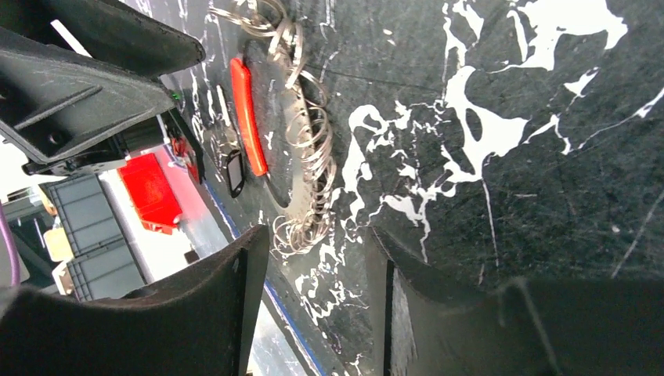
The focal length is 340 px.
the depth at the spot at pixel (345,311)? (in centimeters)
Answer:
23.1 centimetres
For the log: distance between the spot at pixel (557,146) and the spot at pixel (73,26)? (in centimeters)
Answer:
26.4 centimetres
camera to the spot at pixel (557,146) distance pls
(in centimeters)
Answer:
8.5 centimetres
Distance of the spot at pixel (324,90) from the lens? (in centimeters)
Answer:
15.4 centimetres
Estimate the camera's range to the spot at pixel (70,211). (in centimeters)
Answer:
226.2 centimetres
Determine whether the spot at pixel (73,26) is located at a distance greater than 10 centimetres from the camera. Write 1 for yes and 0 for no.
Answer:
1
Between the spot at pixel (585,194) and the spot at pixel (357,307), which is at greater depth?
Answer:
The spot at pixel (357,307)
